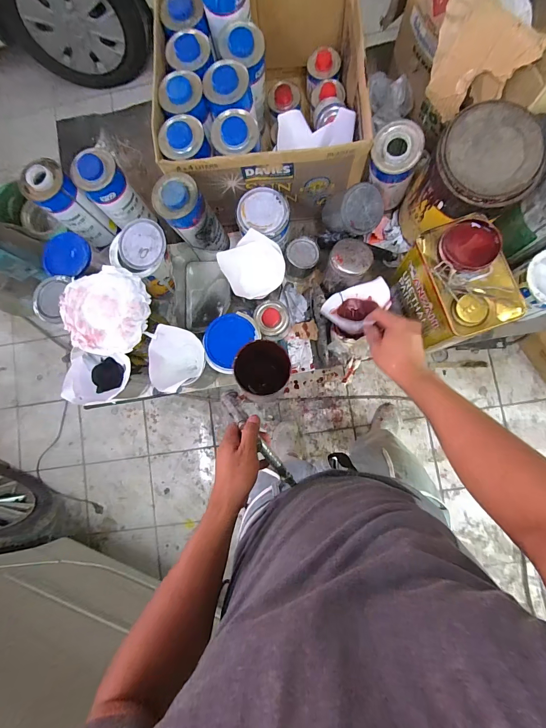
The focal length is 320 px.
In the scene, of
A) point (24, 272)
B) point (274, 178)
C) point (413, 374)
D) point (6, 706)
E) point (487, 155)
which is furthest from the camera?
point (6, 706)

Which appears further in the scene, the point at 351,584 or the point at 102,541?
the point at 102,541

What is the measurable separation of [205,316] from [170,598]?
0.539 meters

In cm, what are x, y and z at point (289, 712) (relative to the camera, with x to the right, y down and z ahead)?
(0.9, 19.2, 17.7)

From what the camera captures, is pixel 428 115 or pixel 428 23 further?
pixel 428 115

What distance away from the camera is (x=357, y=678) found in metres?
0.190

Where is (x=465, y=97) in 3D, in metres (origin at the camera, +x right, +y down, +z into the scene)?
(0.325, -0.449, 0.542)

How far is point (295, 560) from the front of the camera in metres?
0.303

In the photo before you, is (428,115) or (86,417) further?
(86,417)

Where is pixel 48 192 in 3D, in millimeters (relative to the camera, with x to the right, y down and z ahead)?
(-423, -324, 606)

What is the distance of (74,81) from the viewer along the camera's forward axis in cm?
179.6

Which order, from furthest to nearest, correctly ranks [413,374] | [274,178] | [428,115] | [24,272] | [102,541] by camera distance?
1. [102,541]
2. [24,272]
3. [428,115]
4. [274,178]
5. [413,374]

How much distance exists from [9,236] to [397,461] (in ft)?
5.140

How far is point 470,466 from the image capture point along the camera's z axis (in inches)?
15.28

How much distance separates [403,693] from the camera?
0.179 meters

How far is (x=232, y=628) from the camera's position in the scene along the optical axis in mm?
251

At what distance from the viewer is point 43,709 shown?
1.157 meters

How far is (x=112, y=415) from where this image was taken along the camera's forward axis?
1.505 metres

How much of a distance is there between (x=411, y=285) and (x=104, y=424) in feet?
4.829

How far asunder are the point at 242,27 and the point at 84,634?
1.942 m

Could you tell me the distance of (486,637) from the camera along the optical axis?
19.8 centimetres

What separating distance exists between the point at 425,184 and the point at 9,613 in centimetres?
176.1

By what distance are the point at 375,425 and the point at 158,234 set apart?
1.138 meters
